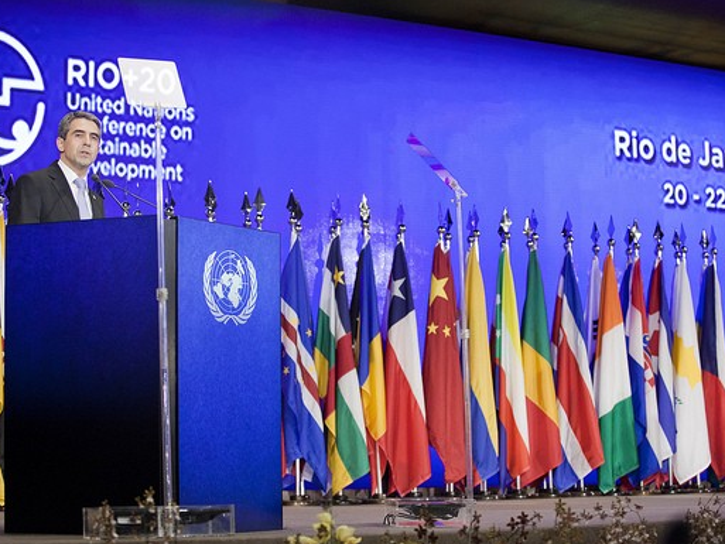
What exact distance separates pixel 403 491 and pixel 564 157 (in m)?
3.98

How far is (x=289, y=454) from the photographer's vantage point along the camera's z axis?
15.9 meters

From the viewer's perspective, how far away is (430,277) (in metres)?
18.1

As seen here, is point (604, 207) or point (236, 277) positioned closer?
point (236, 277)

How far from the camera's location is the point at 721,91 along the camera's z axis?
70.8 ft

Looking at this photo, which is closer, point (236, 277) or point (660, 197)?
point (236, 277)

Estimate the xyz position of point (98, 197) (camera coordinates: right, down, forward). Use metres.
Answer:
(-0.97, -0.28, 9.47)

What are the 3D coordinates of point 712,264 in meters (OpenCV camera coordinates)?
(2.64, -0.05, 19.32)

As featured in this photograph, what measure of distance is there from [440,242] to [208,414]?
1036 centimetres

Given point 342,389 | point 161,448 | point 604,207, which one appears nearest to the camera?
point 161,448

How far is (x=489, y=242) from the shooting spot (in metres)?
18.8

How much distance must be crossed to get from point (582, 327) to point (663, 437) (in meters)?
0.98

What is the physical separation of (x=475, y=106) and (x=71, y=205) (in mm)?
10165

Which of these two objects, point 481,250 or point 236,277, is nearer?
point 236,277

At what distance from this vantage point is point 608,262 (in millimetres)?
18265

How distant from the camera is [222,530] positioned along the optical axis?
6.64m

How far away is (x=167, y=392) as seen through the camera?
688cm

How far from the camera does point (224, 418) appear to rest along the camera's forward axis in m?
7.26

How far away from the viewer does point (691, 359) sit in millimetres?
18681

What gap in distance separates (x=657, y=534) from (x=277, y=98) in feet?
31.5

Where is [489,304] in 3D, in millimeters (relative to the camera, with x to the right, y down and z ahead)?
(917, 234, 18503)

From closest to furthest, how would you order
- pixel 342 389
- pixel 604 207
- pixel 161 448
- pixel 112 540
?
pixel 112 540 < pixel 161 448 < pixel 342 389 < pixel 604 207

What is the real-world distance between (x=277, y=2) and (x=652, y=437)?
4.06 metres
